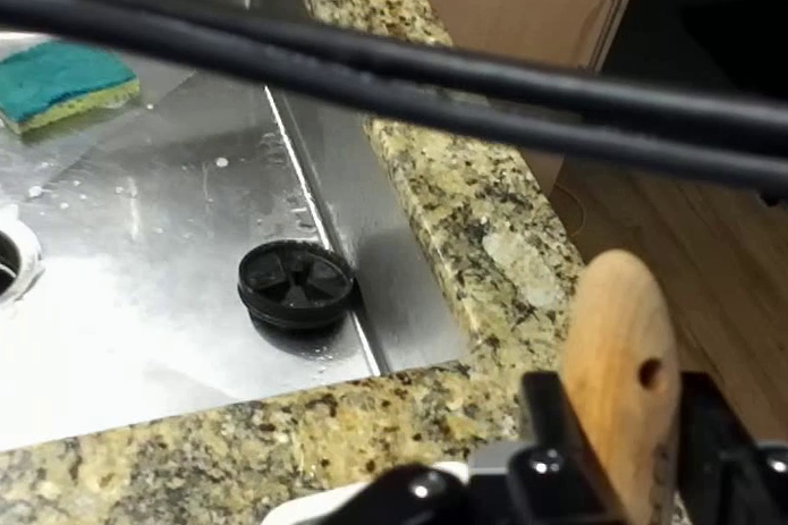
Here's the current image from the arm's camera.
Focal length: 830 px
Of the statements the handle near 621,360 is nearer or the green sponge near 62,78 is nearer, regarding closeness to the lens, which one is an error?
The green sponge is nearer

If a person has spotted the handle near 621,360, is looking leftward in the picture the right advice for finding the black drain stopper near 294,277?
Yes

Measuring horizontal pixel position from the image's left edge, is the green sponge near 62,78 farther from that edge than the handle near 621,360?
No

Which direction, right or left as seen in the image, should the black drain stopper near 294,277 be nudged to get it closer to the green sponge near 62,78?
Left

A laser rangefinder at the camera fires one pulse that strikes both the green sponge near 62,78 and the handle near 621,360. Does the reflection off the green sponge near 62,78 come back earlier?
No

